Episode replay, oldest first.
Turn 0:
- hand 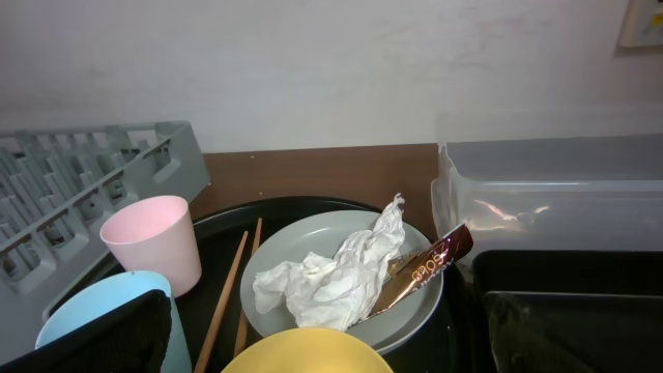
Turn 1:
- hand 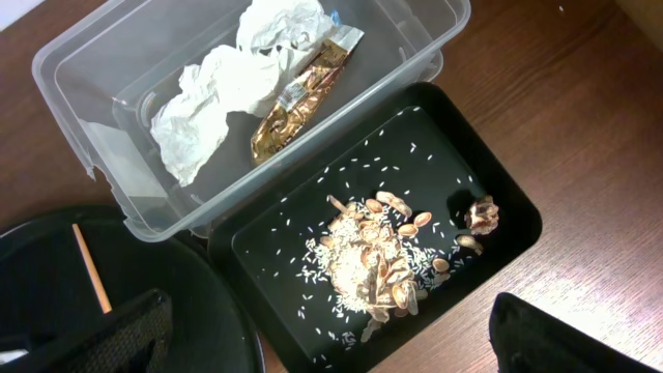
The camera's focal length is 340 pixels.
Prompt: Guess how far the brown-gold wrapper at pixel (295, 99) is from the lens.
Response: around 0.338 metres

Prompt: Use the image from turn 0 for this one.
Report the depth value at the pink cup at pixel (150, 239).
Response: around 0.284 metres

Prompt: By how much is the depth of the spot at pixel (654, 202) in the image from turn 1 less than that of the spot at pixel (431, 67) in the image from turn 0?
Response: 0.201 metres

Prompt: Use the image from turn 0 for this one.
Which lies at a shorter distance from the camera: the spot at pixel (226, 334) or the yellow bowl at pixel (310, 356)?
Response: the yellow bowl at pixel (310, 356)

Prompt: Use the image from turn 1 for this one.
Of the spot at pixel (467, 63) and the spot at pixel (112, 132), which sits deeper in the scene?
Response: the spot at pixel (467, 63)

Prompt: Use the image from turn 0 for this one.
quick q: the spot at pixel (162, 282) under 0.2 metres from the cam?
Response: no

